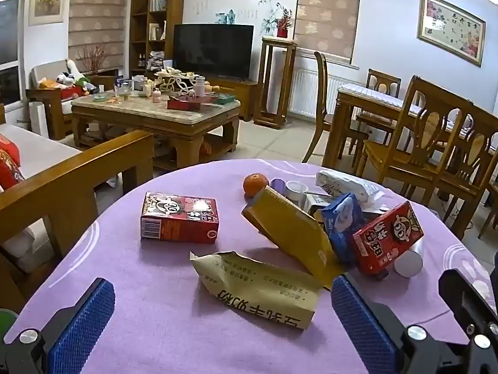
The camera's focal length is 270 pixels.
Which would a lidar pulse from the camera bounce back from later: the white mug or the crumpled tan pouch @ (x=260, y=288)? -> the white mug
If air were blown at the white paper cup from the outside inward toward the photo's middle, which way would the white paper cup be pushed, right or left? -> left
If you pull the white paper cup toward the centre of the photo, on which side of it are you, right or left? -> left
Is a small rightward camera yaw a good way to centre the white plastic bag @ (x=347, y=183)? -> yes
